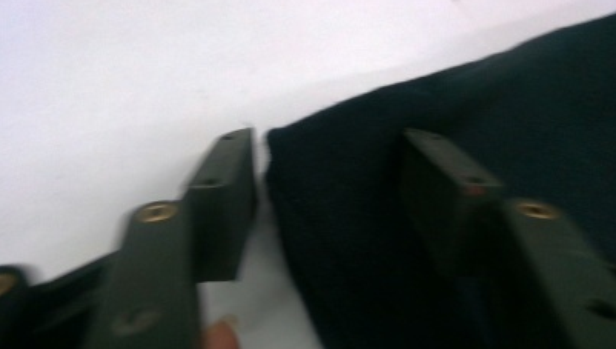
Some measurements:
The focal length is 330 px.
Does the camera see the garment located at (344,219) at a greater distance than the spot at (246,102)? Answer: no
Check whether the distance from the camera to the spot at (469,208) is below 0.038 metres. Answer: no
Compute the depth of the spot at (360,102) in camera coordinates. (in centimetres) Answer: roughly 10.2 centimetres
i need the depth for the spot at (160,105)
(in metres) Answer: roughly 0.115 metres
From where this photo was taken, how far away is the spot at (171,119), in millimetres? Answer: roughly 113 millimetres
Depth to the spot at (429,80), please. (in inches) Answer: roughly 4.4 inches
